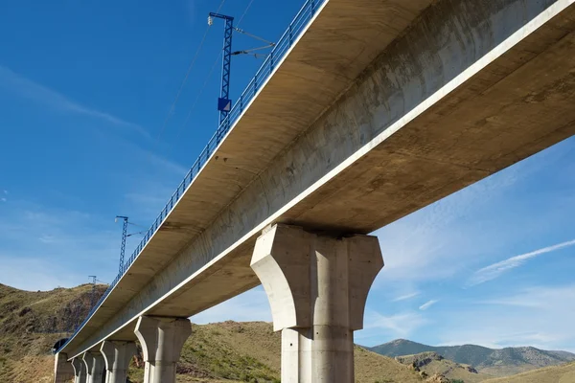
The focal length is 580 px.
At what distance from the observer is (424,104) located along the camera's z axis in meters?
9.22

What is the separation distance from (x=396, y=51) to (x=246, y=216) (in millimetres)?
8367

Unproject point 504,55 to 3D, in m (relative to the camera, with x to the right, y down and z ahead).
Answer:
(2.90, -1.82, 7.74)

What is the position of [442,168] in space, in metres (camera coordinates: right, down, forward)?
(3.14, -0.46, 11.78)

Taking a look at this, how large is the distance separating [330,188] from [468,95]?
4429mm

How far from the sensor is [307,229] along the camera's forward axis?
15.3 meters

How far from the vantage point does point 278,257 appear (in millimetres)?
14633

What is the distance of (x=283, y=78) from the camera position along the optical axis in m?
10.7

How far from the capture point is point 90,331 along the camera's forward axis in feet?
174

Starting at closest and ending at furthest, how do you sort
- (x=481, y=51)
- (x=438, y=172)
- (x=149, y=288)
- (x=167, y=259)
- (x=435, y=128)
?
(x=481, y=51) < (x=435, y=128) < (x=438, y=172) < (x=167, y=259) < (x=149, y=288)

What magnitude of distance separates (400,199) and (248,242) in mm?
5297

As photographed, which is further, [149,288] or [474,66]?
[149,288]

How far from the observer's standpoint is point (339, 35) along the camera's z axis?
9.55 metres

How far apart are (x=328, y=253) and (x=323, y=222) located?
2.81ft

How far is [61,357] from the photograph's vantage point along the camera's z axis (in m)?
76.1

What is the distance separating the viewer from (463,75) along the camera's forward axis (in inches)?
330

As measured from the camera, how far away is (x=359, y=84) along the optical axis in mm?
10992

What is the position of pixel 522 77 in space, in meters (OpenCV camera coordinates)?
(3.40, -1.65, 8.38)

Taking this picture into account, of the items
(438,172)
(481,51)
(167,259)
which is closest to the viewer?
(481,51)

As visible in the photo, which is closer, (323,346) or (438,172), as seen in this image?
(438,172)

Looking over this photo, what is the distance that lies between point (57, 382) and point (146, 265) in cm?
5655

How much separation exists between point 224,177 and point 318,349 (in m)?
5.19

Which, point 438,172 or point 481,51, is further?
point 438,172
